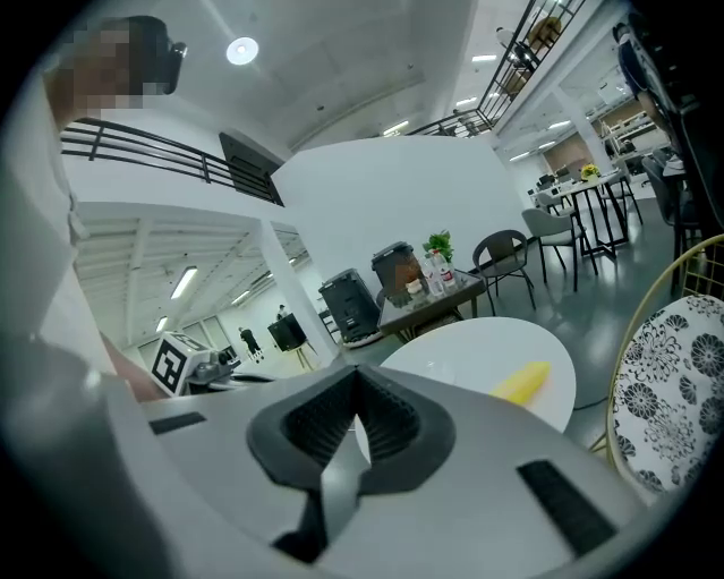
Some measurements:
Operator: Looking at this photo, what's the depth of pixel (292, 279)? I need it in m.
Robot: 2.44 metres.
Operator: What's the camera's distance to pixel (337, 240)? I need it in m.
Robot: 2.98 metres.
Operator: How far away does pixel (212, 226) sit from the point where this was shot? I need it in m.
Robot: 2.00 metres.
Operator: Depth to pixel (265, 229), please. I need it in m.
Robot: 2.34 metres.
Operator: Depth of pixel (474, 294) from the viewer? I need it in m.
Robot: 0.80 metres.
Operator: Find the distance between pixel (265, 229) and pixel (485, 245). I need it in m.
Robot: 2.95 metres.
Operator: Guess how far pixel (485, 245) is from the lens. I need it in m.
Robot: 1.58 metres.
Operator: Give me the depth of pixel (267, 206). I need it in m.
Robot: 2.57 metres.
